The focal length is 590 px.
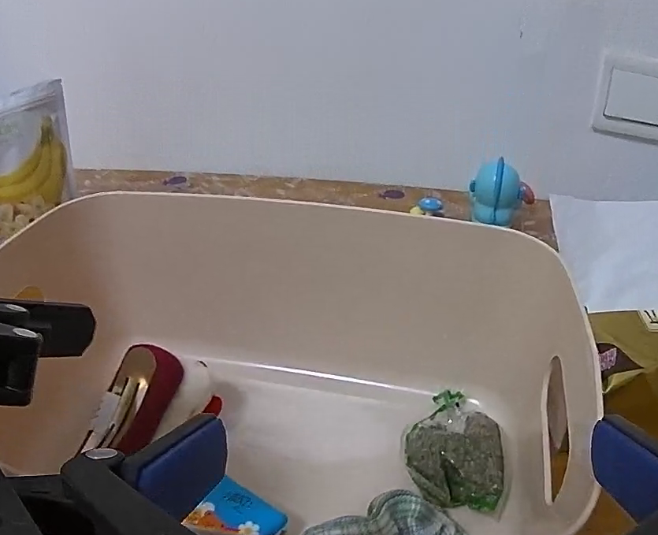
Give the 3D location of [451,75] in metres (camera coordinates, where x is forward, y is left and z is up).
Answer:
(0.571, -0.120, 0.198)

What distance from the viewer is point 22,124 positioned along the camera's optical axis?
18.70 inches

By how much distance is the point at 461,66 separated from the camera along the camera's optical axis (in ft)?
1.851

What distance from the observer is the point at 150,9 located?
0.592m

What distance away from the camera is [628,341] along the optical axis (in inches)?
11.62

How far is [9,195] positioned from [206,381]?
0.999ft

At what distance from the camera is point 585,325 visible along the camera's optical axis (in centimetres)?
22.5

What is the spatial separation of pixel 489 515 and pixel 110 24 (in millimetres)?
626

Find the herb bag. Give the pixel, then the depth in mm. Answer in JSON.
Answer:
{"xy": [459, 460], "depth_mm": 276}

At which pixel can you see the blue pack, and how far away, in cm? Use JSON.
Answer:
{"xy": [242, 507], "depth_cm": 27.2}

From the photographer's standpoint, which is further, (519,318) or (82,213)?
(82,213)

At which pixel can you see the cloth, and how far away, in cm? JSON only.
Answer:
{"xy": [395, 531], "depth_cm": 24.4}

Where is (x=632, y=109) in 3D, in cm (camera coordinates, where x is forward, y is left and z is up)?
(54.1, -31.1, 16.9)

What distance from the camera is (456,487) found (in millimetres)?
268

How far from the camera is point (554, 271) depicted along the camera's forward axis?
0.894 feet

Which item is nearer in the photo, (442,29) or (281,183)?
(442,29)

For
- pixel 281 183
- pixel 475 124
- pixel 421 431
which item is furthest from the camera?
pixel 281 183

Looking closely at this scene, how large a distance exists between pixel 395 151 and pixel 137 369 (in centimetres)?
40.4

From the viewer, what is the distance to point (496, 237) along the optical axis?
0.991ft

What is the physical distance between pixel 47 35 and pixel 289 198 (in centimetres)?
37.7
